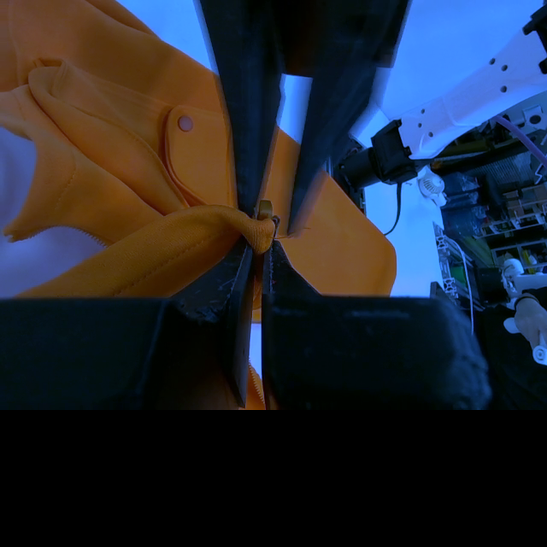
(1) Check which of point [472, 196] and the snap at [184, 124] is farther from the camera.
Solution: Point [472, 196].
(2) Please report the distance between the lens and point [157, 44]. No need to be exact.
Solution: 31 cm.
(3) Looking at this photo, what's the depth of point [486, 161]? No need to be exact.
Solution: 368 cm.
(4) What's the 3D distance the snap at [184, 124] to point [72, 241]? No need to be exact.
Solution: 15 cm.
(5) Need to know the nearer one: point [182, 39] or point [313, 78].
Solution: Point [313, 78].
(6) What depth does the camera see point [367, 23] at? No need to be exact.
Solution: 10 cm.
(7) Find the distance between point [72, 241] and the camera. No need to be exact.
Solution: 25 cm.
